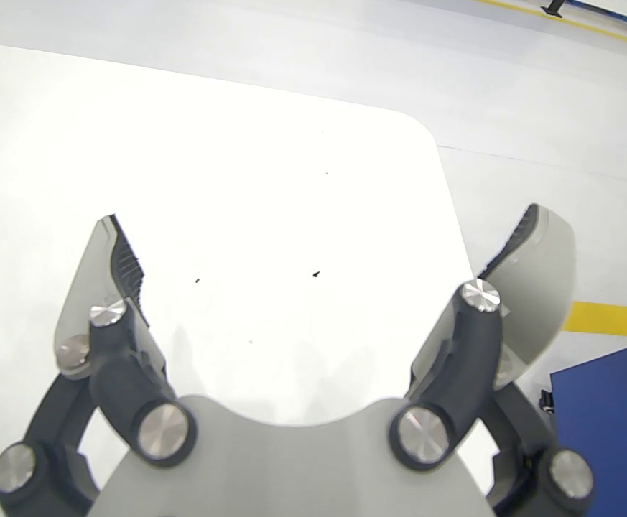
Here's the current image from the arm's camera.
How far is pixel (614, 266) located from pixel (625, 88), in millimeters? 1555 millimeters
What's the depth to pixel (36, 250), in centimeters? 25.6 centimeters
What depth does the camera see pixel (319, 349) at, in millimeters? 260 millimeters
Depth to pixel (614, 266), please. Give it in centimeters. 123.3 centimeters
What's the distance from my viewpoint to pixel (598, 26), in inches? 90.7 inches
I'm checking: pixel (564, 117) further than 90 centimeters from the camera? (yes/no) yes
